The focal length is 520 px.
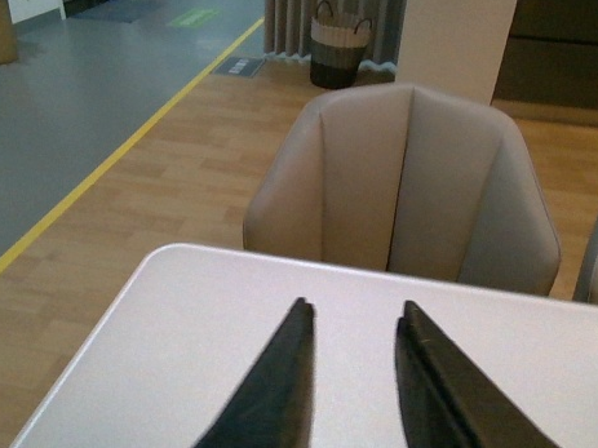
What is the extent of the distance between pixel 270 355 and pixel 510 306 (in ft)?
2.141

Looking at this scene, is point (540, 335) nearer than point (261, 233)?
Yes

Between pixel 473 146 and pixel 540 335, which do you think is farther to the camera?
pixel 473 146

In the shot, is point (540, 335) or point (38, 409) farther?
point (540, 335)

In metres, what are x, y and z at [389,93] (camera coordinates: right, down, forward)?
(0.143, -0.207, 0.809)

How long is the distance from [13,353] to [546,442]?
1.671m

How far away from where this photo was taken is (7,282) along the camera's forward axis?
171.0cm

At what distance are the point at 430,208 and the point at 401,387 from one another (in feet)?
2.476

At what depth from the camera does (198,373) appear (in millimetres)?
565

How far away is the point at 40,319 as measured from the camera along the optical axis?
5.182 feet

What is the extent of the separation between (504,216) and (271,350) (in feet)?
2.464

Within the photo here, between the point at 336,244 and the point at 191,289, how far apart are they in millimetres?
282

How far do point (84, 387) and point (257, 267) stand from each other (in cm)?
26.7

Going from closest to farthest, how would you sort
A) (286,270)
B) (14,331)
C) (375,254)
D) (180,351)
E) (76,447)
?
1. (76,447)
2. (180,351)
3. (286,270)
4. (375,254)
5. (14,331)

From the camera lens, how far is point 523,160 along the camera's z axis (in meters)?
0.763

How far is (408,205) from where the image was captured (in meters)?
0.832

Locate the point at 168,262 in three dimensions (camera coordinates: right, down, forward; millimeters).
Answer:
(-181, 54, 721)

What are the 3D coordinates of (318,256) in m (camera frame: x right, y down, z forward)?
(0.033, 0.054, 0.869)

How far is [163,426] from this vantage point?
1.673 feet

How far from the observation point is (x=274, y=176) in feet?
2.607

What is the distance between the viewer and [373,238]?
860 mm

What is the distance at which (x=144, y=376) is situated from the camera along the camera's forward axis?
1.836 ft

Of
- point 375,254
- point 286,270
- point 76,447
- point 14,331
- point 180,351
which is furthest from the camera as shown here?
point 14,331
